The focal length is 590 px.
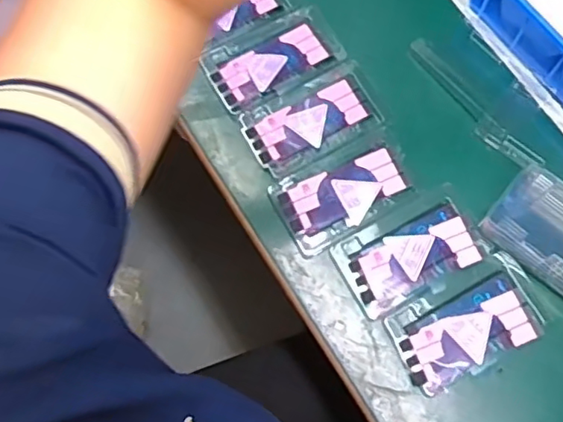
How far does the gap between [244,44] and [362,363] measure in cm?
32.1

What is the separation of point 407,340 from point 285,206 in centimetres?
15.6

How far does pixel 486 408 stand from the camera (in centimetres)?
48.3

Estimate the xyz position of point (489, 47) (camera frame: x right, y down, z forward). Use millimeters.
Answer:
(206, -162, 572)

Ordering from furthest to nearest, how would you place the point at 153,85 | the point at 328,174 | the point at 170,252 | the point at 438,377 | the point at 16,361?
the point at 170,252
the point at 328,174
the point at 438,377
the point at 153,85
the point at 16,361

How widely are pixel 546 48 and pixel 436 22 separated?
0.392 feet

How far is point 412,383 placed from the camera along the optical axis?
483 millimetres

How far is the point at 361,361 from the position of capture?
49.0 cm

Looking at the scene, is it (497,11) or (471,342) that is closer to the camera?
(471,342)

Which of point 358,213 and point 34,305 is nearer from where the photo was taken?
point 34,305

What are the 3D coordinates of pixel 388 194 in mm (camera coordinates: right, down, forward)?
(96, -14, 525)

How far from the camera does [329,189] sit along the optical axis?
1.732 feet

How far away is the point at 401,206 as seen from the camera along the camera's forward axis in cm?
52.3

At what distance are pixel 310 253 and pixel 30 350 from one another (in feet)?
1.107

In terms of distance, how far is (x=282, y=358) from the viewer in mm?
676

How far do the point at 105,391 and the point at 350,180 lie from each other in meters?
0.354

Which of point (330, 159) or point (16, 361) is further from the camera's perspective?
point (330, 159)

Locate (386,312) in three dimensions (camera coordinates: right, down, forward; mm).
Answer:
(89, 86, 496)

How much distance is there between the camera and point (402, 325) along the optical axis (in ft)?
1.618

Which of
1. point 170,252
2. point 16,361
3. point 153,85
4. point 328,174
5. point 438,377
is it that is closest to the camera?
point 16,361

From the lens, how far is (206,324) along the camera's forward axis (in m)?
1.219

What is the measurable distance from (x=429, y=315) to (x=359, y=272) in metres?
0.070

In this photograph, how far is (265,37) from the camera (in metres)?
0.581
